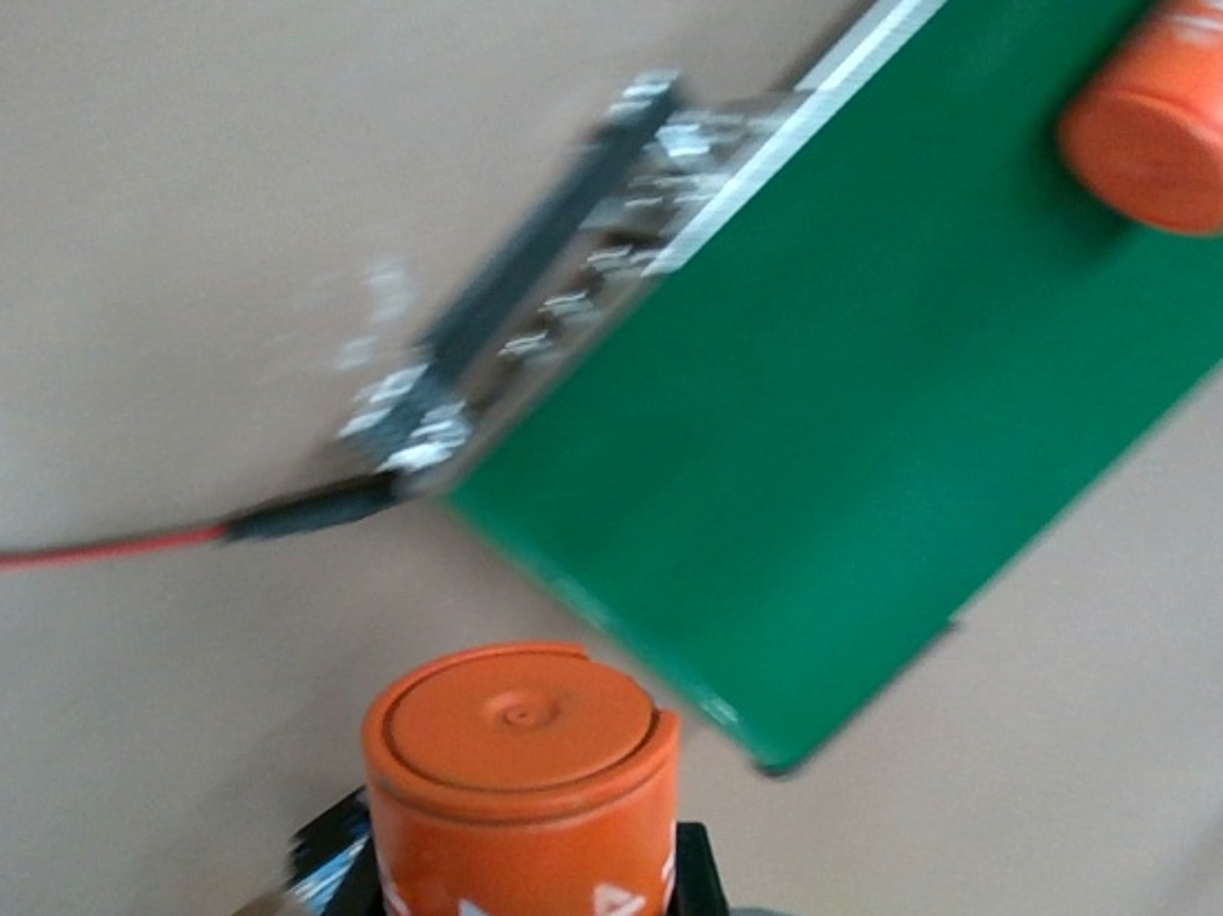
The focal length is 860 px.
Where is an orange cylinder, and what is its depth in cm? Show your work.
Pixel: (521, 761)
Endpoints: (379, 855), (672, 855)
Size in pixels = 672 - 379 = 293 px
Actual size ≈ 4.0 cm
Distance from the camera = focal length · actual size / size in pixels = 860 · 4.0 / 293 = 11.7 cm
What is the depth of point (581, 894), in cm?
10.9
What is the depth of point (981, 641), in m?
0.378
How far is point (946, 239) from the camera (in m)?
0.221
